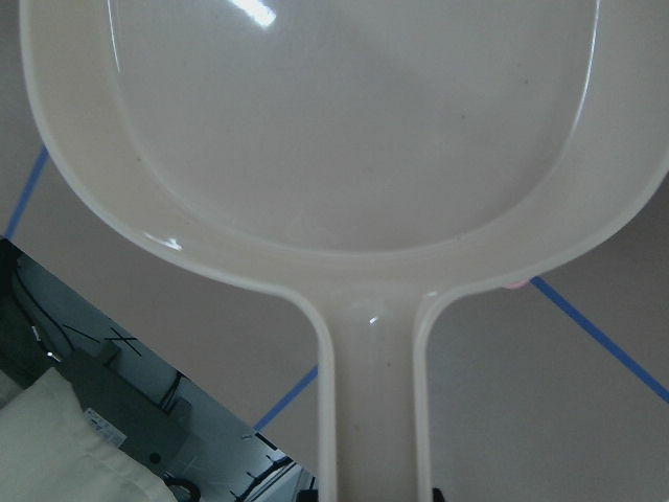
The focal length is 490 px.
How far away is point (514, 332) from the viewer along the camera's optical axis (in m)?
0.517

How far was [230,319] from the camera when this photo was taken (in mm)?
585

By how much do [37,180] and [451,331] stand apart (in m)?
0.505

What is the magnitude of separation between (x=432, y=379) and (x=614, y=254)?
0.763 ft

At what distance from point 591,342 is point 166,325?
488mm

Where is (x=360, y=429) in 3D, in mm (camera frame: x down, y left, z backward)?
(57, -8, -159)

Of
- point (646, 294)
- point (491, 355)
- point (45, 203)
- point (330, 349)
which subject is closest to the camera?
point (330, 349)

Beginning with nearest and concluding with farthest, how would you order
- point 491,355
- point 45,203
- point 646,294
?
point 646,294 → point 491,355 → point 45,203

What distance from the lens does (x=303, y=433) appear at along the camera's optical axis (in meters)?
0.630

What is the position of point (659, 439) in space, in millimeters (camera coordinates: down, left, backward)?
(204, -355, -529)

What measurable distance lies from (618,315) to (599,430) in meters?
0.144

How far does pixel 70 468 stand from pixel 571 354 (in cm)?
109.6

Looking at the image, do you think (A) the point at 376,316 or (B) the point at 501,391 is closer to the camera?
(A) the point at 376,316

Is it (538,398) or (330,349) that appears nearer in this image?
(330,349)

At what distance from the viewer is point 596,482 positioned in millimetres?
565

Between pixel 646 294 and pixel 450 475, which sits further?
pixel 450 475

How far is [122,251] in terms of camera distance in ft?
1.904

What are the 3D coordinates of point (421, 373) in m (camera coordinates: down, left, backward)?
(0.039, -0.028, -0.158)

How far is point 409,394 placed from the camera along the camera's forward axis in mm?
162

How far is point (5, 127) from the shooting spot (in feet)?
1.791

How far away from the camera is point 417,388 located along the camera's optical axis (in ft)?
0.520

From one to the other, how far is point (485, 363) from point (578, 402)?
10.8 cm

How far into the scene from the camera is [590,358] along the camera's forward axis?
0.510 m
